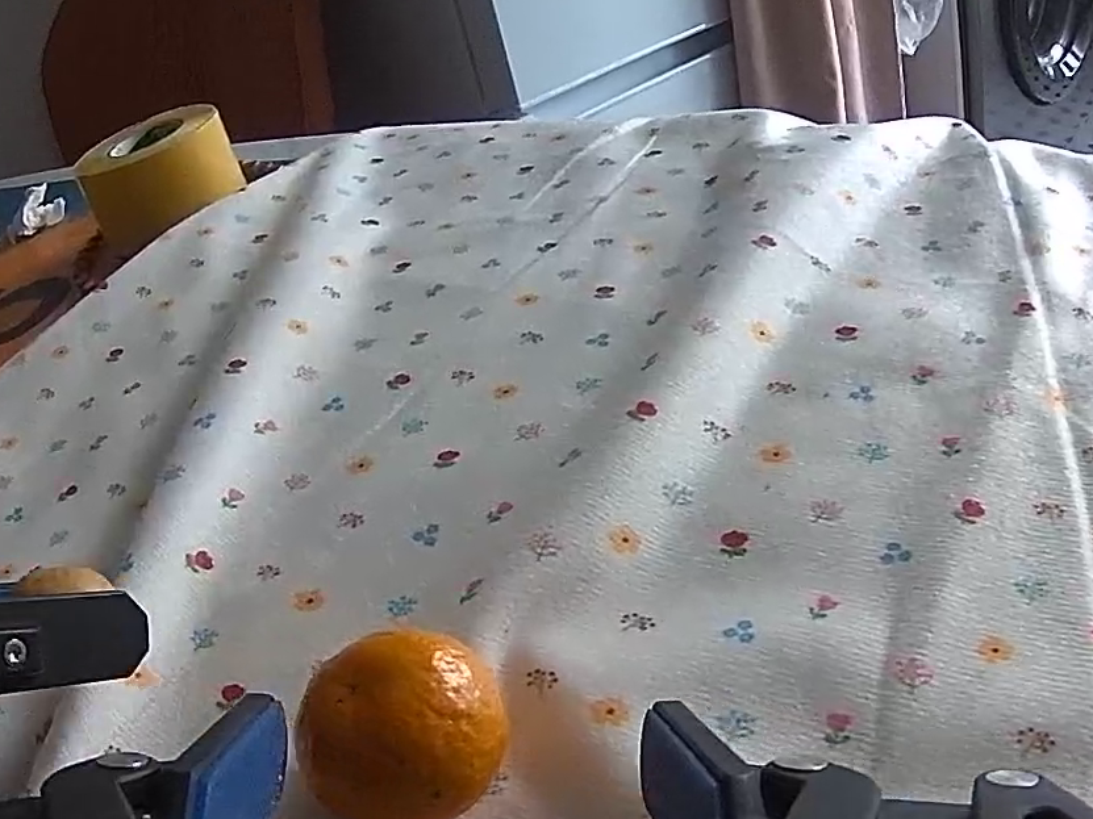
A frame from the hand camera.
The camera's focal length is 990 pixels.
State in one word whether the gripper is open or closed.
Open
open gripper how much for the orange @ x=404, y=732 (cm)? Tell me briefly.
I'd put it at 4.0 centimeters.
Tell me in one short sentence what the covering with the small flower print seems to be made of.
It seems to be made of woven fabric.
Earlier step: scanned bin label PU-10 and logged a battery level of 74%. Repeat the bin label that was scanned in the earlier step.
PU-10
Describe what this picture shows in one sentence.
An orange fruit sits between the blue-padded jaws of a gripper on a white floral cloth, with a roll of yellow tape at the back left and a washing machine partly visible in the background.
What depth would a depth sensor at the camera report for the orange @ x=404, y=732 (cm)? Tell me briefly.
Roughly 16.6 centimeters from the viewpoint.
